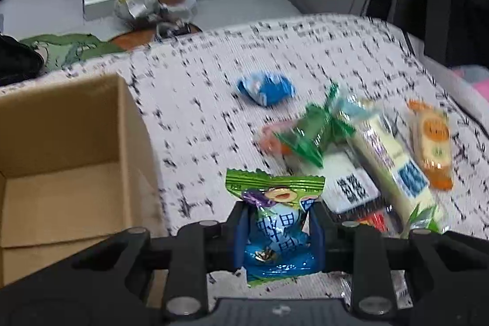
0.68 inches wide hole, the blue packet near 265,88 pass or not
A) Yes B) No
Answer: B
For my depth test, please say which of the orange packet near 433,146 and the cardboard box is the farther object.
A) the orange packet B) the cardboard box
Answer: A
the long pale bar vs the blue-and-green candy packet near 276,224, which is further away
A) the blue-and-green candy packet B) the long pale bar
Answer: B
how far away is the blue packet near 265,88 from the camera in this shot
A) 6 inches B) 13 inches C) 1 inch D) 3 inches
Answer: B
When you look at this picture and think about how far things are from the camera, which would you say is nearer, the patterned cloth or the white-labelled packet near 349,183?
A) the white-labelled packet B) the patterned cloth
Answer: A
